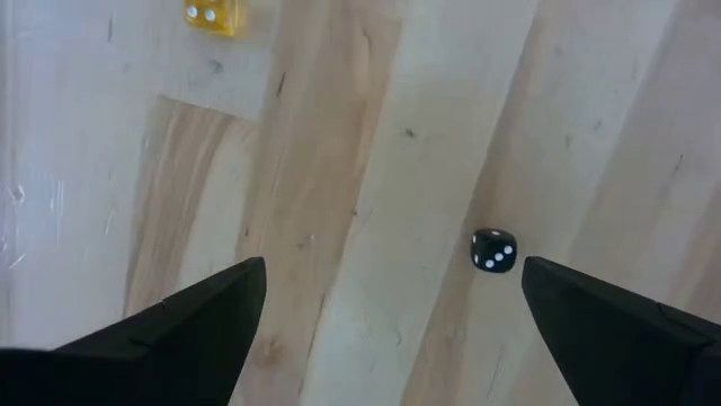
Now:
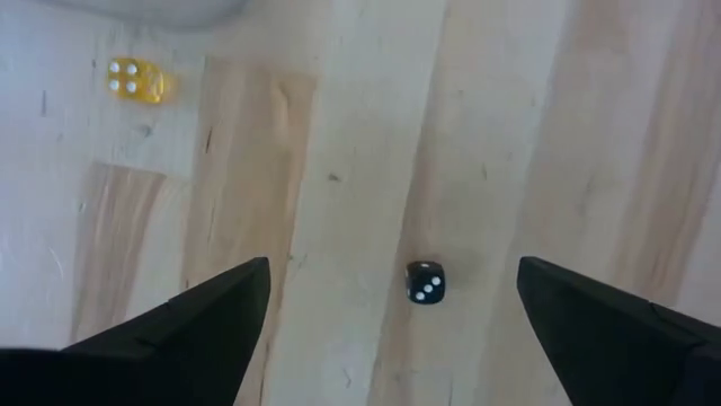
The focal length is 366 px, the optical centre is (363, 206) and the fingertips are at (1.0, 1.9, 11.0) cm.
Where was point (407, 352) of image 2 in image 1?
[462, 318]
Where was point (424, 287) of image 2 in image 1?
[494, 255]
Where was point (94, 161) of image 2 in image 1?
[160, 95]
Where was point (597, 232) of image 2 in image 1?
[676, 217]
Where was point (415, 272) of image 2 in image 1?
[487, 239]
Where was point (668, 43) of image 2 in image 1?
out of view
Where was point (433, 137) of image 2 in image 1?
[521, 95]
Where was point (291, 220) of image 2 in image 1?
[359, 174]
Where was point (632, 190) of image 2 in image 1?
out of view
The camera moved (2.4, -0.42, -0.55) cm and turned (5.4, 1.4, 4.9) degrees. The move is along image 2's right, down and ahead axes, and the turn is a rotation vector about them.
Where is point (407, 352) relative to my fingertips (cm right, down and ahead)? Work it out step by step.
In image 1: (462, 318)
Lens distortion: small
Corrected for the turn = (462, 318) rotated by (-5.4, -1.4, -4.9) degrees = (466, 347)
Parallax in x = 466 - 407 = 59 px
Pixels from centre = 466 - 363 = 103 px
Depth = (focal length · move right - pixels from centre · move ahead) / parallax = (366 · 2.4 - 103 · (-0.55)) / 59 = (878.4 - (-56.65)) / 59 = 935.05 / 59 = 15.8 cm
Right of the camera = (x - centre x) · depth / focal length = (407 - 363) · 15.8 / 366 = 1.9 cm
Down from the camera = (y - centre y) · depth / focal length = (352 - 206) · 15.8 / 366 = 6.3 cm
From the fingertips = (right, down, depth) - fingertips = (1.9, 6.3, 15.8) - (1.0, 1.9, 11.0) = (0.9, 4.4, 4.8) cm
Between the fingers? no
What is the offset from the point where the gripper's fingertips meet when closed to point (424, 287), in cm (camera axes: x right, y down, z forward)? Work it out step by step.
In image 1: (494, 255)
Lens distortion: small
Corrected for the turn = (494, 255) rotated by (-5.4, -1.4, -4.9) degrees = (491, 279)
Parallax in x = 491 - 424 = 67 px
Pixels from centre = 491 - 363 = 128 px
Depth = (focal length · move right - pixels from centre · move ahead) / parallax = (366 · 2.4 - 128 · (-0.55)) / 67 = (878.4 - (-70.4)) / 67 = 948.8 / 67 = 14.2 cm
Right of the camera = (x - centre x) · depth / focal length = (424 - 363) · 14.2 / 366 = 2.4 cm
Down from the camera = (y - centre y) · depth / focal length = (287 - 206) · 14.2 / 366 = 3.1 cm
From the fingertips = (right, down, depth) - fingertips = (2.4, 3.1, 14.2) - (1.0, 1.9, 11.0) = (1.4, 1.2, 3.2) cm
Between the fingers? no
